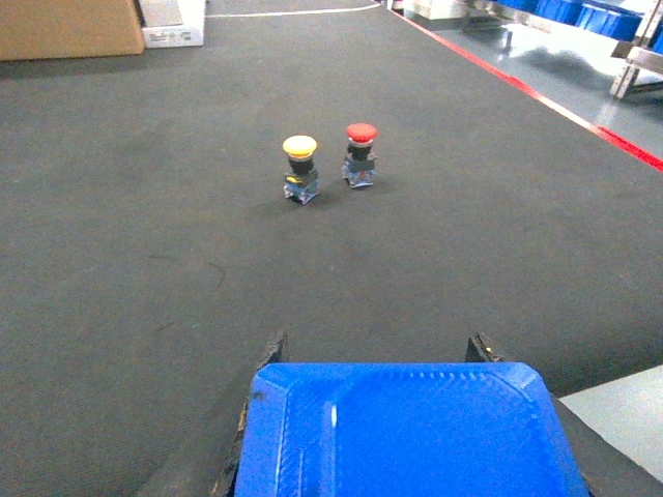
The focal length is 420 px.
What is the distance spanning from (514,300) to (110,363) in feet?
1.253

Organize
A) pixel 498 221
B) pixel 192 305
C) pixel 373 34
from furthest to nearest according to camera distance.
1. pixel 373 34
2. pixel 498 221
3. pixel 192 305

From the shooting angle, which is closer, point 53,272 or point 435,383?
point 435,383

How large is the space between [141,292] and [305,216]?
203mm

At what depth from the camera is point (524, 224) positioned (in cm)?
51.6

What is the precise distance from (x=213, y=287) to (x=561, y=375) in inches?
13.47

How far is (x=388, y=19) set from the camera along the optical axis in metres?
1.293

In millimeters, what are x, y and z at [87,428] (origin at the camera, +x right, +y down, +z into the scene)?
(-194, 129, 317)

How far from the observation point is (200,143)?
2.179ft

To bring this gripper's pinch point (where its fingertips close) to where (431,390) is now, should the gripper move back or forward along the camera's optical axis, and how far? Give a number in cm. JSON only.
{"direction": "back", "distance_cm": 3.6}

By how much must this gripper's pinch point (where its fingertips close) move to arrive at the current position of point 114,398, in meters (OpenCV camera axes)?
(-0.192, 0.090, 0.235)

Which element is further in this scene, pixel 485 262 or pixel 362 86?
pixel 362 86

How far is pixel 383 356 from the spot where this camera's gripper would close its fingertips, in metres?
0.279

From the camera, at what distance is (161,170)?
0.600 meters

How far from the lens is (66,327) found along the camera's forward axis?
38.6 centimetres

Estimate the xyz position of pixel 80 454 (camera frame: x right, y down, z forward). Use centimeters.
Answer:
(-19.1, 14.3, 30.3)

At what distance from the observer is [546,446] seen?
2.48 inches

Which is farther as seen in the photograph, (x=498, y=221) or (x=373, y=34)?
(x=373, y=34)

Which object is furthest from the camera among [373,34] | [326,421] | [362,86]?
[373,34]

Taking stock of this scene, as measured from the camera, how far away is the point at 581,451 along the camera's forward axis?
6.1 cm

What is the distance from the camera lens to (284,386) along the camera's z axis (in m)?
0.067

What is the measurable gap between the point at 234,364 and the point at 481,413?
323 millimetres

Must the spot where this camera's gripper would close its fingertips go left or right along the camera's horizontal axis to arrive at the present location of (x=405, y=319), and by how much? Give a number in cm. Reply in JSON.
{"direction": "right", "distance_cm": 5.2}

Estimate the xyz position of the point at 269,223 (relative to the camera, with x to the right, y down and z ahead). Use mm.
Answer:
(-87, -44, 507)

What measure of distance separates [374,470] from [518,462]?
2.6 centimetres

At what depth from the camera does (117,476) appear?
0.294 m

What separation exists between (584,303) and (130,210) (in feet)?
1.754
